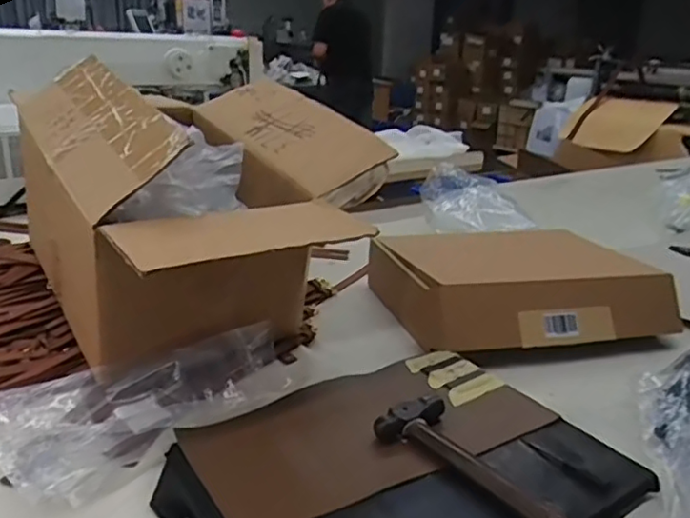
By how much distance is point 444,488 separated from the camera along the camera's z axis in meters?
0.519

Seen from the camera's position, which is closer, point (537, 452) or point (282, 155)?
point (537, 452)

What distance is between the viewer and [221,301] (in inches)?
27.90

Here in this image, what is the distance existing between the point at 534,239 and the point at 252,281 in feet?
1.408

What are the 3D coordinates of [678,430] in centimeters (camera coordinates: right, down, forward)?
(33.1, 17.1, 61.3)

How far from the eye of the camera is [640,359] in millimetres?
830

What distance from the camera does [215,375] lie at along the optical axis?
0.661 metres

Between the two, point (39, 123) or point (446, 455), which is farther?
point (39, 123)

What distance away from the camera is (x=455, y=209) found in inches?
52.90

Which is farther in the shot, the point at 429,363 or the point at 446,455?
the point at 429,363

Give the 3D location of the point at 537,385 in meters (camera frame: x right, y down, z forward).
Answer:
(0.227, 0.149, 0.726)

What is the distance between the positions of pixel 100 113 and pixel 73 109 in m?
0.063

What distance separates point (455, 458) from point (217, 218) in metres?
0.322

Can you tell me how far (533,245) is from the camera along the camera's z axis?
0.907m

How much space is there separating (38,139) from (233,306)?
1.030 ft

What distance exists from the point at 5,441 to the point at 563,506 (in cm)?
49.5

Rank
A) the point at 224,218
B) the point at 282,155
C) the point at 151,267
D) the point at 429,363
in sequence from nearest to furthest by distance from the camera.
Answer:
the point at 151,267, the point at 224,218, the point at 429,363, the point at 282,155

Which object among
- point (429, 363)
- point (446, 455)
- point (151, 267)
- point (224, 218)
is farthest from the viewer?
point (429, 363)

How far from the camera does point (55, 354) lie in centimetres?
73.3

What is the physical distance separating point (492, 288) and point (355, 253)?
16.05 inches

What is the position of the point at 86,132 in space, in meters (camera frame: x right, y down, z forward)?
(-0.295, -0.144, 0.704)

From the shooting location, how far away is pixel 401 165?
1566 mm

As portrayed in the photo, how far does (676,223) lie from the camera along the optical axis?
1.614m
